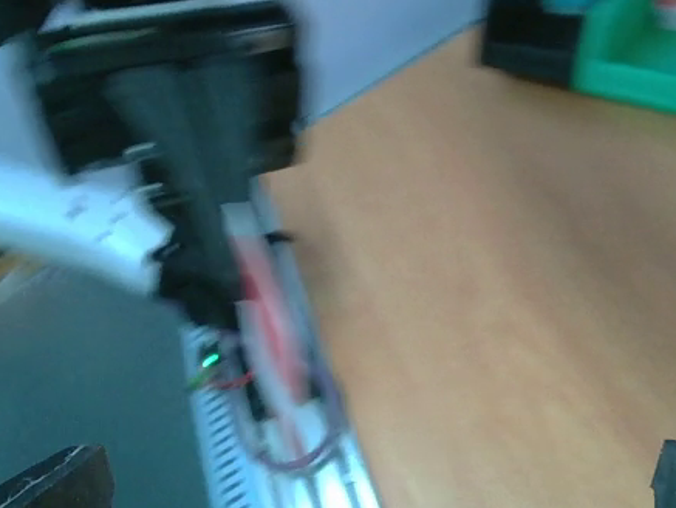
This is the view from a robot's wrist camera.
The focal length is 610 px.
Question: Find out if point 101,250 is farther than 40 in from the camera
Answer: no

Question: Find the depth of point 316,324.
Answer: 56.5 cm or so.

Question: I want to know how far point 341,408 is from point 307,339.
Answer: Close to 8.0 cm.

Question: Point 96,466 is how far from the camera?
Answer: 9.3 cm, roughly.

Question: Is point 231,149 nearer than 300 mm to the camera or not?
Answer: yes

